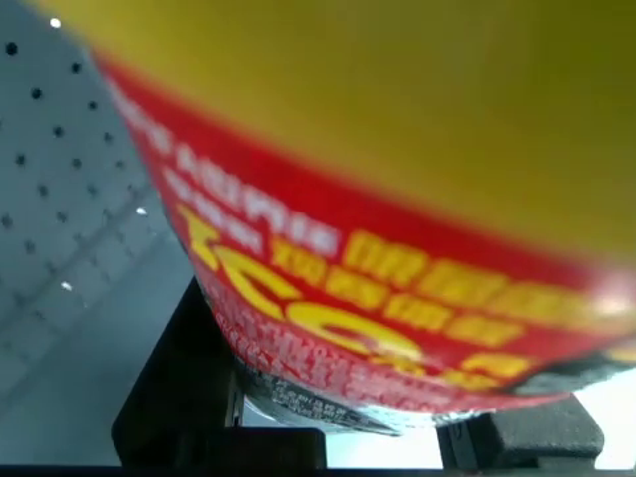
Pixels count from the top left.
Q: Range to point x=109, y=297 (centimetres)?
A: Maybe 31.8 centimetres.
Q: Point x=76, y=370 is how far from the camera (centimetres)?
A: It's 28.8 centimetres away.
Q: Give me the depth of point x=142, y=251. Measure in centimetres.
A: Somewhere near 33.3 centimetres.
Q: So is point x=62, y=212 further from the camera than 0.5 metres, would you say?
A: nope
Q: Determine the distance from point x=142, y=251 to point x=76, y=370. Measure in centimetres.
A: Close to 9.6 centimetres.
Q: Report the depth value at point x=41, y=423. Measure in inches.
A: Somewhere near 10.6 inches.
